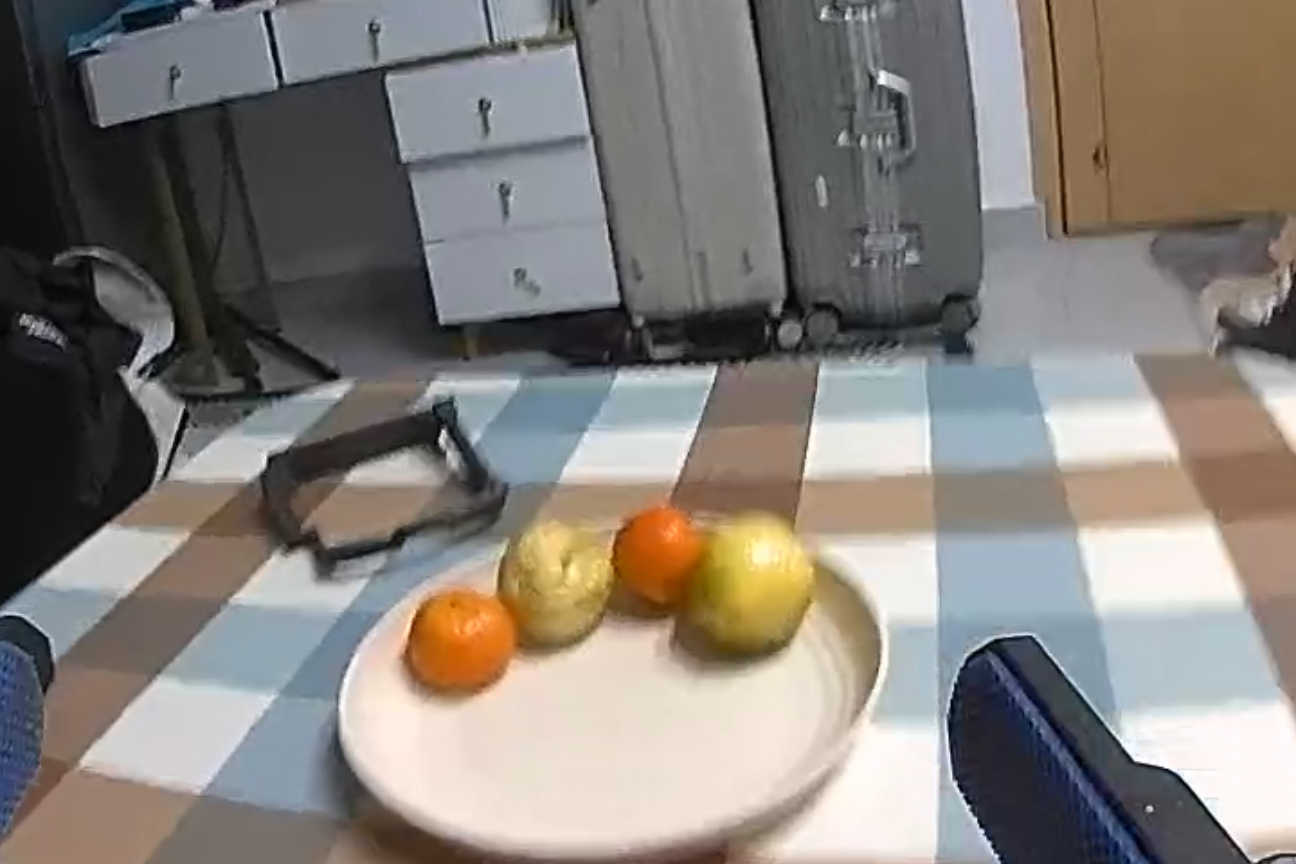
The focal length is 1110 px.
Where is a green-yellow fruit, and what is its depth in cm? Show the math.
Location: (749, 589)
Opposite edges: (724, 654), (780, 519)
Size in pixels = sqrt((780 - 724)^2 + (654 - 519)^2) = 146 px
Real size: about 5.5 cm
Distance = focal length * real size / size in pixels = 1110 * 5.5 / 146 = 41.8 cm
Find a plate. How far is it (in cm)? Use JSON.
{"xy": [620, 751], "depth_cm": 37.3}
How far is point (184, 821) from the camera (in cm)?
37.4
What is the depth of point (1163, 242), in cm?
210.0
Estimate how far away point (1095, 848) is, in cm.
7.5
